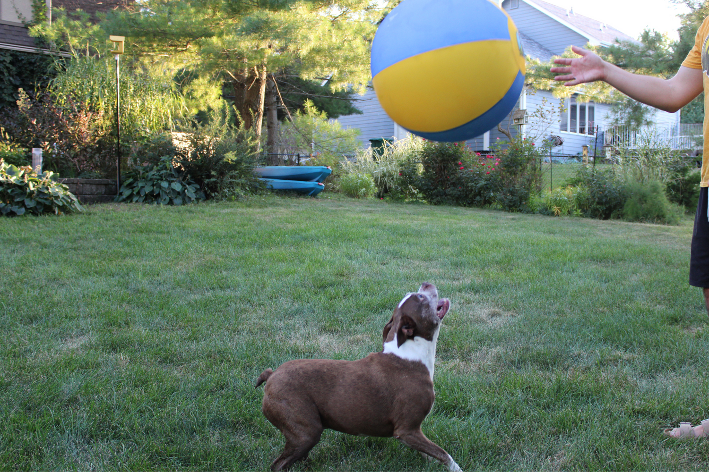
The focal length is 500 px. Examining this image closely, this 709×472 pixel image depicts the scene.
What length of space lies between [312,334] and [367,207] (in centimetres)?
679

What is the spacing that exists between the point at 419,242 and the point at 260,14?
5.92 meters

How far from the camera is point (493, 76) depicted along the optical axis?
6.97 feet

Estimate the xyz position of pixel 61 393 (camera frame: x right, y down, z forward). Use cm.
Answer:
(-136, 73, 233)

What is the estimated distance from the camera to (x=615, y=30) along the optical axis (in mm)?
24375

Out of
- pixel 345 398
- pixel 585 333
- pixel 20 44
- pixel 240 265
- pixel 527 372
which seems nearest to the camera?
pixel 345 398

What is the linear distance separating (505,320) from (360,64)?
8667 mm

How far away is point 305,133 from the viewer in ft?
49.4

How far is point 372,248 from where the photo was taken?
5582 millimetres

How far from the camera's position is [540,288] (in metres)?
4.14

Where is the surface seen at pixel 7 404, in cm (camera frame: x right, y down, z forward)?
(-153, 75, 222)

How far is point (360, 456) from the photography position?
6.52 ft

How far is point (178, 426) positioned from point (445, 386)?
1.24m

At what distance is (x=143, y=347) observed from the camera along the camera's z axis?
9.39 ft

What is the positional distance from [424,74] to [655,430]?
1781mm

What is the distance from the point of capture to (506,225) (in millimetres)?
7688

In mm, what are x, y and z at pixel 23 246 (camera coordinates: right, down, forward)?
(-3439, 106, 5227)

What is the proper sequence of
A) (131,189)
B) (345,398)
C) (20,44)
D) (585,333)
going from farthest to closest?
(20,44) > (131,189) > (585,333) > (345,398)

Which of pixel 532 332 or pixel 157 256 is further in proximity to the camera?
pixel 157 256

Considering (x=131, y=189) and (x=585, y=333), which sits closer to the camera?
(x=585, y=333)

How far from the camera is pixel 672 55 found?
9.87 metres

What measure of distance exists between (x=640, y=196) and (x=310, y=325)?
28.1 feet

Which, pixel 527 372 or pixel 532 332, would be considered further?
pixel 532 332
